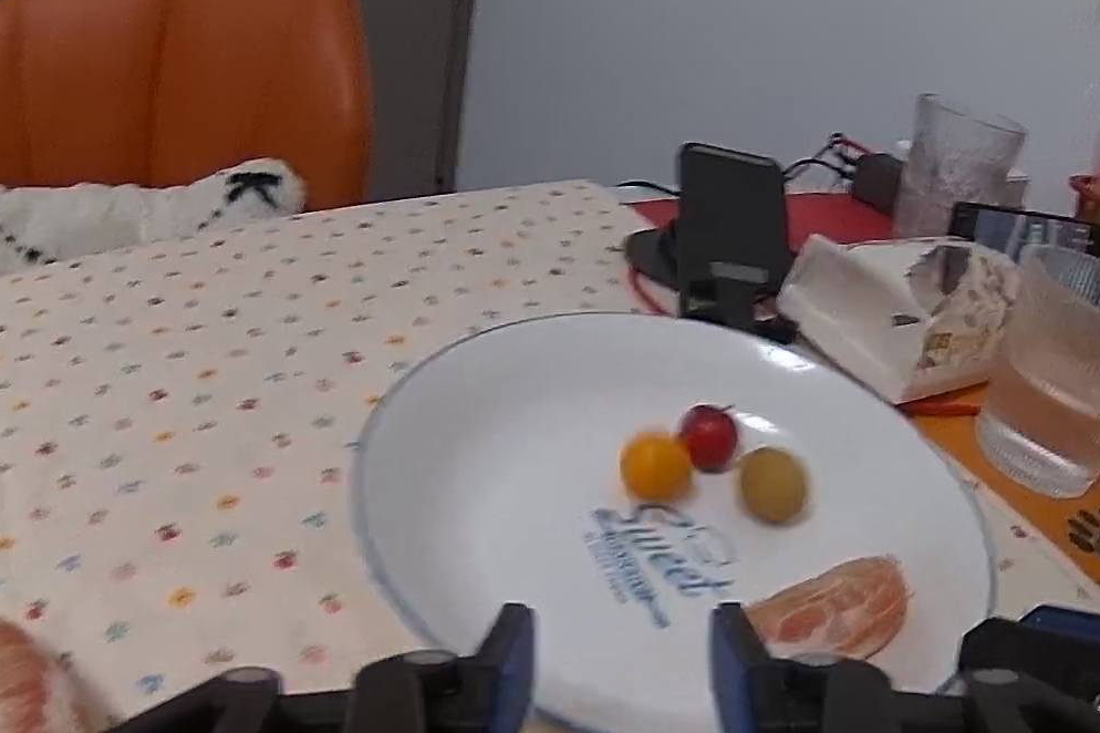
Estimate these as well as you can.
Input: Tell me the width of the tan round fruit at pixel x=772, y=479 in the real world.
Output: Roughly 0.025 meters
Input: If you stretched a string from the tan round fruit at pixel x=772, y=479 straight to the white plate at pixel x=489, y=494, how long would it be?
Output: Roughly 0.098 meters
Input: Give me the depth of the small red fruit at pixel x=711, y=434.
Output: Roughly 0.306 meters
